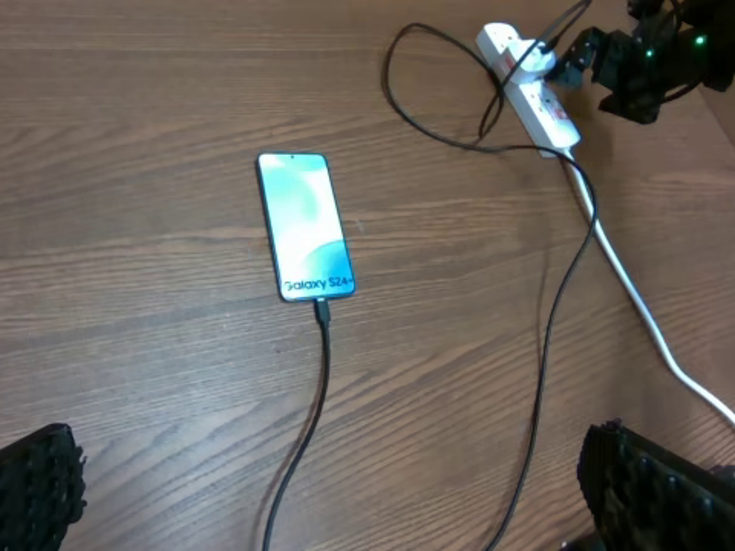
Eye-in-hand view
Is the phone at 313,265 less than 0.9 metres away from the gripper tips or not? True or false? -> true
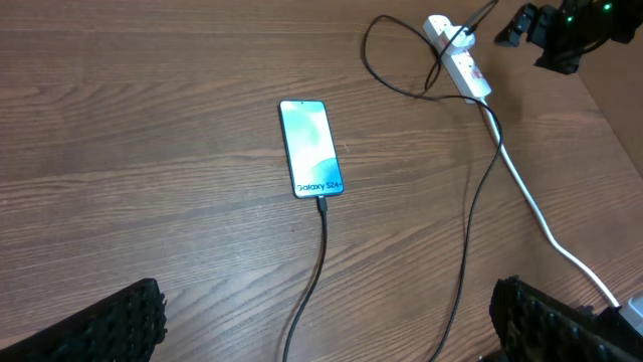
Is the phone at 315,174 less than 0.3 metres away from the gripper tips or not? True or false? -> false
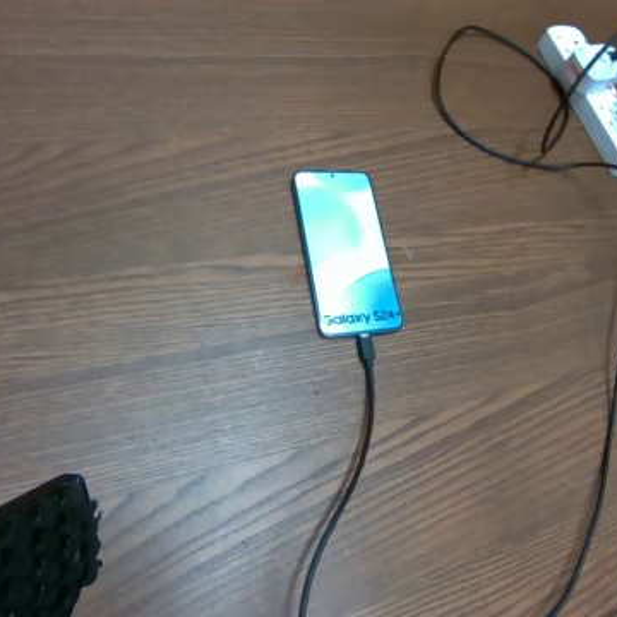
Is the phone at 355,297 less than 0.2 metres away from the gripper tips or not? True or false? -> false
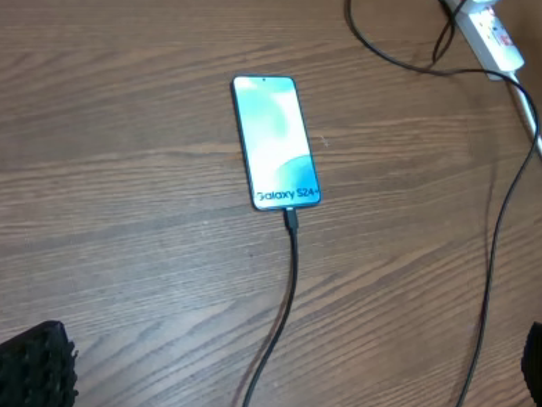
Is the phone at 282,179 less than 0.77 metres away from the gripper tips or not? True or false? -> true
